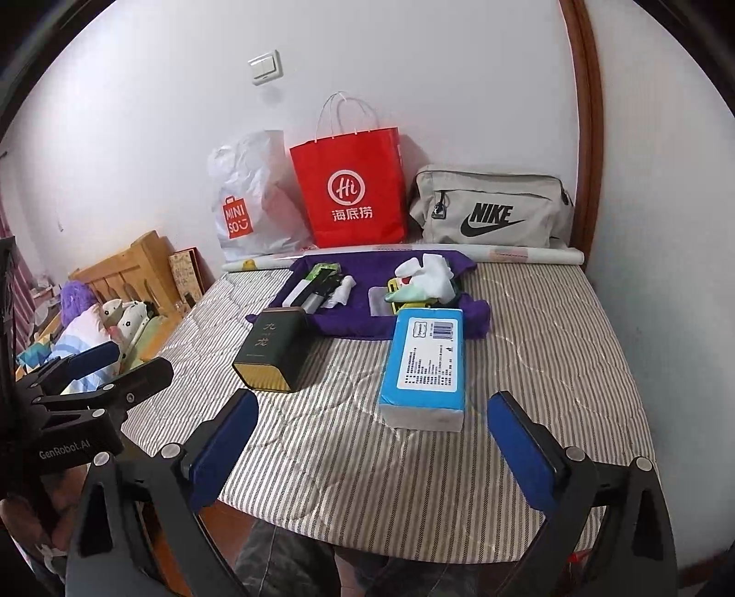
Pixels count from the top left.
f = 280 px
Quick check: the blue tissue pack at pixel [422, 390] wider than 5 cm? yep
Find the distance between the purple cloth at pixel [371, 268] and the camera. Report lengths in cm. 58.3 cm
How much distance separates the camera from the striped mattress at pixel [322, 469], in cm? 28.9 cm
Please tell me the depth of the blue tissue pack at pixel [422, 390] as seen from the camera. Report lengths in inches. 11.3 in
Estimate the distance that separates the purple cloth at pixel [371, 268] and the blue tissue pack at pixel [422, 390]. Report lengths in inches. 13.7 in
